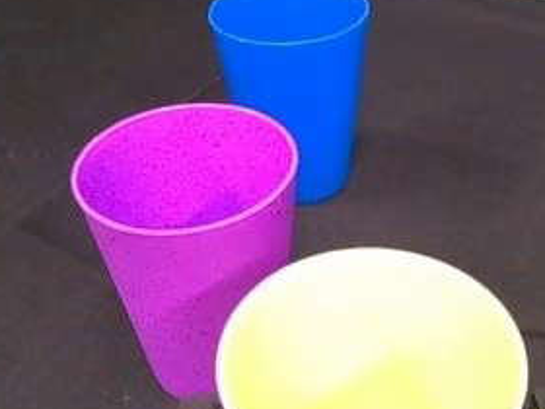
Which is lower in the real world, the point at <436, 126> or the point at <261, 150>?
The point at <436, 126>
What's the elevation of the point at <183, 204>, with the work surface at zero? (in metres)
0.048 m
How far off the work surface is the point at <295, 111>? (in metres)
0.051 m
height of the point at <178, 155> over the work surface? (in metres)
0.067 m
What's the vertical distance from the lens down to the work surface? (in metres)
0.206 m
